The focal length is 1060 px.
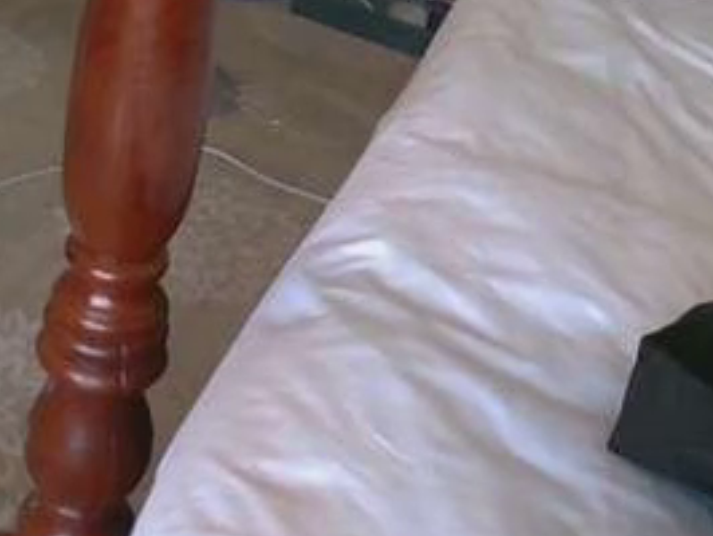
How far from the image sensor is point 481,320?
69.7 cm

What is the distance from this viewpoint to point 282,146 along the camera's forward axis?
2.322 metres

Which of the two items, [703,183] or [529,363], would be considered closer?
[529,363]

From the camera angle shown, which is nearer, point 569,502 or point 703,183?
point 569,502

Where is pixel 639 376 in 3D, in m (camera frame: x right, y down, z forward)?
(0.162, 0.062, 0.599)

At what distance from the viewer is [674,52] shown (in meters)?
1.410

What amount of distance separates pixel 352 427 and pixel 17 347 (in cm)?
107.3

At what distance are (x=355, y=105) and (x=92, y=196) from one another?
1896mm

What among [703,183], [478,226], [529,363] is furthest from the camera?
[703,183]

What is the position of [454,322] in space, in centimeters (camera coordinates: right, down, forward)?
(6.4, 3.7, 68.6)

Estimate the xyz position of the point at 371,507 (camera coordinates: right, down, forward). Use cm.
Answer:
(0.8, 11.9, 51.5)

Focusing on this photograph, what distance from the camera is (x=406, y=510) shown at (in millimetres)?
519

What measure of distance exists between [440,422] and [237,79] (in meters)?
2.053

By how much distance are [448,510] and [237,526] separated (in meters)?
0.112

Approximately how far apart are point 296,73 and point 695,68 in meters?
1.454

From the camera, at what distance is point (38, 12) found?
8.409 feet

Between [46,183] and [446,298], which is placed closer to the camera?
[446,298]

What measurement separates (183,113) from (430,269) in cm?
20.1

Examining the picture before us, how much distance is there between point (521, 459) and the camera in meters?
0.582

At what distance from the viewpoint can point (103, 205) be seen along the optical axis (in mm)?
766

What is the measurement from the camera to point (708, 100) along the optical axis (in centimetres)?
126.6

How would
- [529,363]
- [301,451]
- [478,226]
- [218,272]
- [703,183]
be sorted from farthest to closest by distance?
[218,272], [703,183], [478,226], [529,363], [301,451]

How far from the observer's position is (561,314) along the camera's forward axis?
0.732 m
